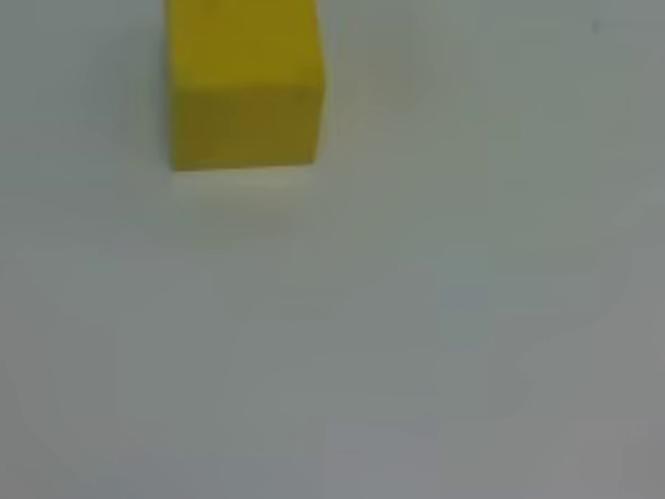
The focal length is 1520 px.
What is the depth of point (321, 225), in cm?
40.0
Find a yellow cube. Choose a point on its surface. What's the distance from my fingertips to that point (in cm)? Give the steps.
Where the fingertips would meet: pixel (333, 440), depth ≈ 12.4 cm
Yellow cube: pixel (245, 64), depth ≈ 38.2 cm
Forward = object depth − fingertip depth = 38.2 − 12.4 = 25.8 cm
Right of the fingertips ≈ -1.5 cm
Down from the fingertips ≈ -3.1 cm
Distance = √(forward² + right² + down²) = √(25.8² + (-1.5)² + (-3.1)²) = 26.0 cm
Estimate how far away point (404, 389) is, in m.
0.372
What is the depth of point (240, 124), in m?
0.393
